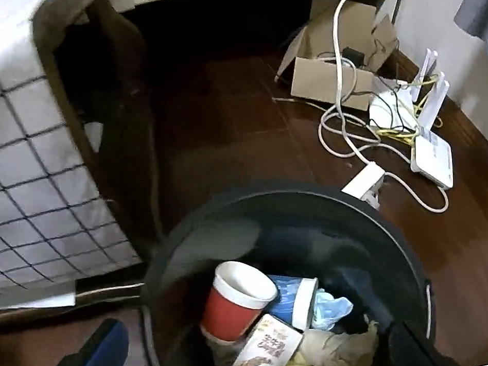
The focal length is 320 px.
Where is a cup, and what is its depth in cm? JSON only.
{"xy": [242, 291], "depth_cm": 34.4}
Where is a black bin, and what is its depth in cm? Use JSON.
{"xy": [279, 228], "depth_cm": 34.4}
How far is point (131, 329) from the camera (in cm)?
45.6
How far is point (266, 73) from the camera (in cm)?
82.2
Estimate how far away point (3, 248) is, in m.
0.243
